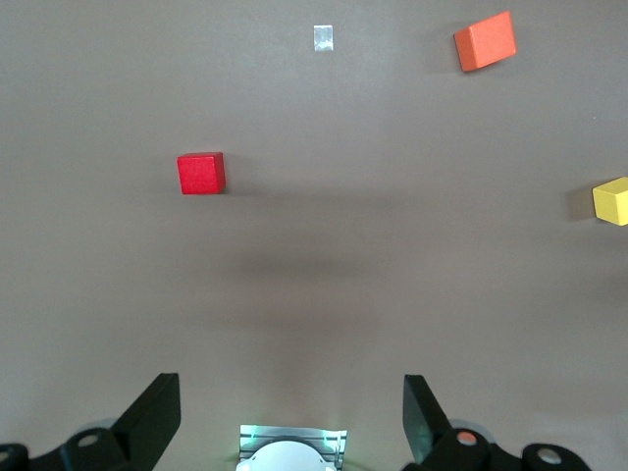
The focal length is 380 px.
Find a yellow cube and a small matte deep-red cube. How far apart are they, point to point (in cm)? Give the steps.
Yellow cube: pixel (609, 195), depth ~ 53.3 cm
Small matte deep-red cube: pixel (201, 171), depth ~ 49.1 cm
Gap in the image plane ~ 56.4 cm
Depth gap = 53.3 - 49.1 = 4.2 cm
Total distance = sqrt(gap in the image plane**2 + depth gap**2) = sqrt(56.4**2 + 4.2**2) = 56.6 cm
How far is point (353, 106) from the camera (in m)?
0.516
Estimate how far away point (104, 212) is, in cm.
55.2
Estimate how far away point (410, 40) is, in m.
0.493
